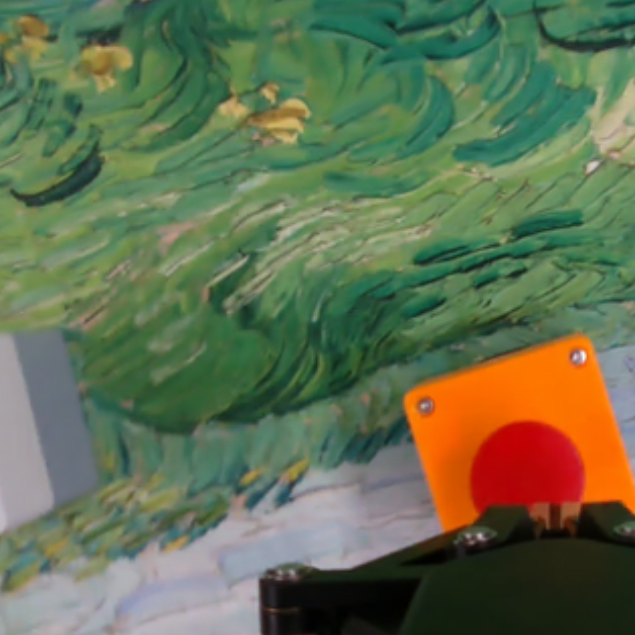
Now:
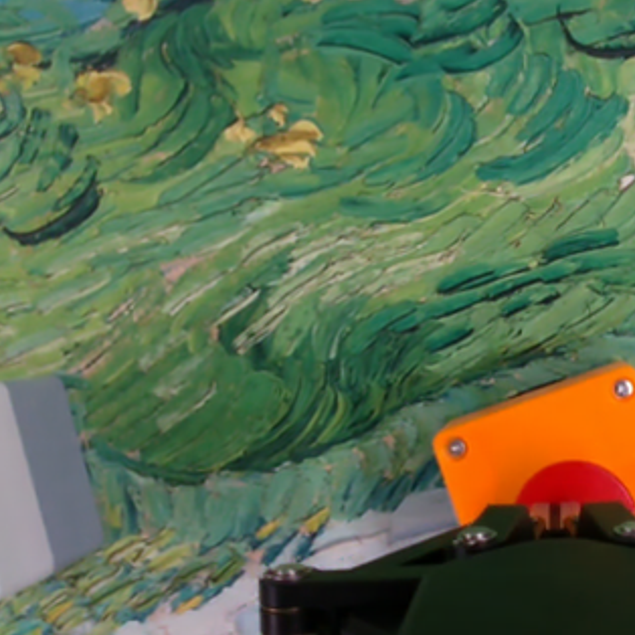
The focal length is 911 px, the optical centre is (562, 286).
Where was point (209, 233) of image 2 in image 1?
[202, 201]
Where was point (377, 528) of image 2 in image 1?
[351, 479]
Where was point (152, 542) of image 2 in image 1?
[143, 486]
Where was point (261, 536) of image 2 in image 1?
[245, 483]
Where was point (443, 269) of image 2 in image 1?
[420, 242]
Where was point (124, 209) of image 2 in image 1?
[124, 175]
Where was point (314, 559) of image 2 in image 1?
[294, 507]
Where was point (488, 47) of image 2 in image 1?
[467, 37]
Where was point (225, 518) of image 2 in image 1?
[211, 465]
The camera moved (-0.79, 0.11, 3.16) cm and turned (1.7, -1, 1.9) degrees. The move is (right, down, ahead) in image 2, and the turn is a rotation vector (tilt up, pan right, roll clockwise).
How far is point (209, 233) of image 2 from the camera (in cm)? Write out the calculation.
In image 1: (202, 201)
Lens distortion: small
Without the rotation = (202, 201) rotated by (-1.7, 1, -1.9) degrees = (219, 240)
Parallax in x = 219 − 209 = 10 px
Pixels from centre = 219 − 562 = -343 px
Depth = (focal length × move right − pixels from centre × move ahead) ÷ parallax = (911 × (-0.79) − (-343) × 3.16) ÷ 10 = (-719.69 − (-1083.88)) ÷ 10 = 364.19 ÷ 10 = 36.4 cm
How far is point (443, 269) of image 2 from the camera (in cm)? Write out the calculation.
In image 1: (420, 242)
Lens distortion: small
Without the rotation = (420, 242) rotated by (-1.7, 1, -1.9) degrees = (435, 274)
Parallax in x = 435 − 443 = -8 px, too small to triangulate
Estimated depth ≈ 36.7 cm
